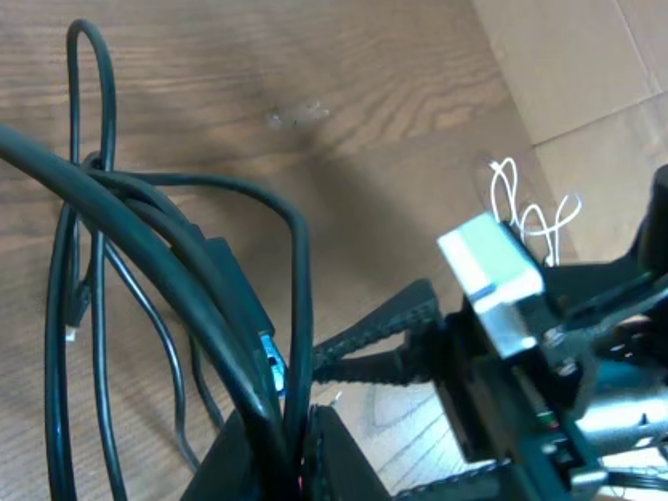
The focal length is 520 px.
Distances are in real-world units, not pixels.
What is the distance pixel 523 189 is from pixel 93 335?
0.655 meters

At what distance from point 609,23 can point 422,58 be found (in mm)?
282

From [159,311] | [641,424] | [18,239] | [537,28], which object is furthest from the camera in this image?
[537,28]

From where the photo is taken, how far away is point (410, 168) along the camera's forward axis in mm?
566

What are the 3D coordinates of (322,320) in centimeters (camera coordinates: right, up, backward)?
(-1.0, -5.5, -40.9)

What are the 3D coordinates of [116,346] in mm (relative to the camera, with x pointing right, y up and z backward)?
(-124, -54, -283)

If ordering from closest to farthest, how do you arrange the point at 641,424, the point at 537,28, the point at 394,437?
1. the point at 641,424
2. the point at 394,437
3. the point at 537,28

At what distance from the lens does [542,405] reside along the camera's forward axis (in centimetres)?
20.8

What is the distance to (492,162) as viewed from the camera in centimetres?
71.9

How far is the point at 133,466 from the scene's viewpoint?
27.3 cm

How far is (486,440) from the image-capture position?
24.3cm

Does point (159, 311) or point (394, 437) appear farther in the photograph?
point (394, 437)

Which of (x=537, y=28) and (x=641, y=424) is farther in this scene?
(x=537, y=28)

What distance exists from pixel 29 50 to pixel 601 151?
750 mm

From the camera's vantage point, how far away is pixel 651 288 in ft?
0.699

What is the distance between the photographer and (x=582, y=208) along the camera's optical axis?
2.705 ft

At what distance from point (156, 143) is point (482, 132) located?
508 millimetres

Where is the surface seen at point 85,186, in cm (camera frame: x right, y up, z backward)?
(-3.8, 1.0, -7.7)

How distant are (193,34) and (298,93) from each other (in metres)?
0.109

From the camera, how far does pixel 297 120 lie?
17.86 inches

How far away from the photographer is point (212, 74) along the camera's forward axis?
396 mm

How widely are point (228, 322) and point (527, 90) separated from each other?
0.842 metres

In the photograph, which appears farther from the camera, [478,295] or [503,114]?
[503,114]
